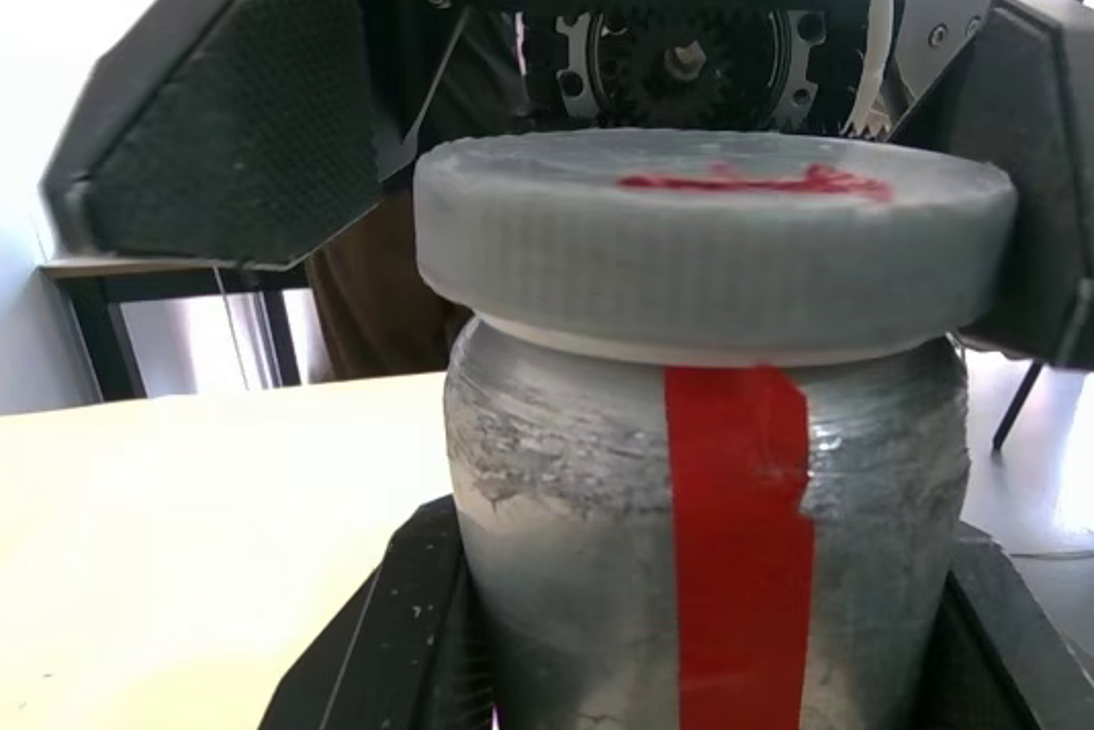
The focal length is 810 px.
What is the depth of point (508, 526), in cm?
6.4
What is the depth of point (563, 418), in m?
0.060
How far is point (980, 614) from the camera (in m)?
0.067
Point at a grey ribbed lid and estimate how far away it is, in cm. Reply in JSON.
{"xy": [630, 236], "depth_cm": 5.3}
